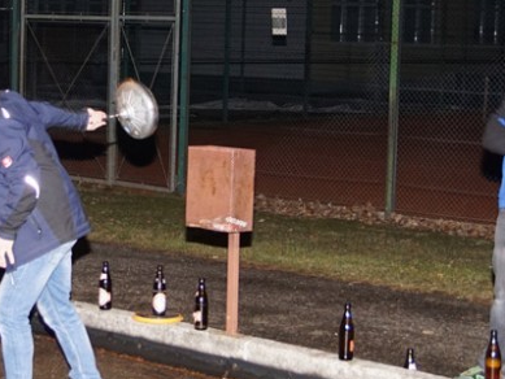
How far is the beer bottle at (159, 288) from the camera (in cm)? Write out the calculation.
Edges: (160, 265), (159, 317)
Real span: about 27.9 cm
Span in the image = sqrt((160 - 159)^2 + (317 - 265)^2) = 52 px
Focal length: about 1410 px
Distance from the camera = focal length * real span / span in the image = 1410 * 27.9 / 52 = 756.5 cm
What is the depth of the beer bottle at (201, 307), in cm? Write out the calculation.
Edges: (200, 278), (200, 330)
Real span: about 26.9 cm
Span in the image = 330 - 278 = 52 px
Distance from the camera = focal length * real span / span in the image = 1410 * 26.9 / 52 = 729.4 cm
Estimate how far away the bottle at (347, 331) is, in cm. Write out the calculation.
Edges: (347, 302), (346, 361)
Real span: about 27.9 cm
Span in the image = sqrt((347 - 346)^2 + (361 - 302)^2) = 59 px
Distance from the camera = focal length * real span / span in the image = 1410 * 27.9 / 59 = 666.8 cm
